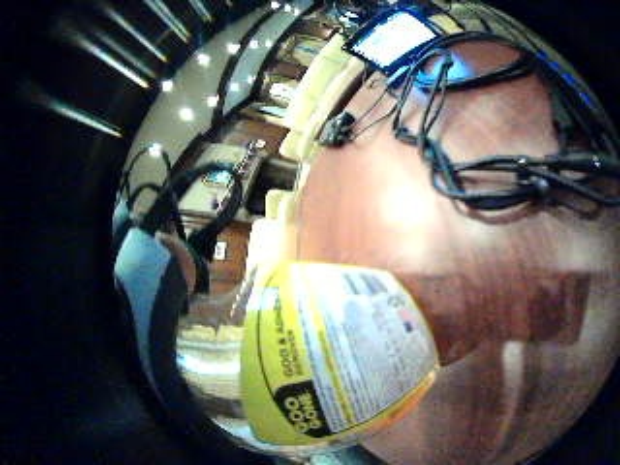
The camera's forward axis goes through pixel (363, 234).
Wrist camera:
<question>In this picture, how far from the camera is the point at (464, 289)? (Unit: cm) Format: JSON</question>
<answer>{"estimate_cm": 8.9}</answer>
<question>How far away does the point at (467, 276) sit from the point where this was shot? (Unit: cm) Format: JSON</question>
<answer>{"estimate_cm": 9.0}</answer>
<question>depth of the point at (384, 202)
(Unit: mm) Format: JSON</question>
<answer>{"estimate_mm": 166}</answer>
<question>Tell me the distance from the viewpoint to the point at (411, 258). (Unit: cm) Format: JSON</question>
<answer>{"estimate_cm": 12.8}</answer>
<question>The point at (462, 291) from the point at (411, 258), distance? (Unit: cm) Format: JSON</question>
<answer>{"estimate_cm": 5.0}</answer>
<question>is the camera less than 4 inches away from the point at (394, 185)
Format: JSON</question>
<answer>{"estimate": false}</answer>
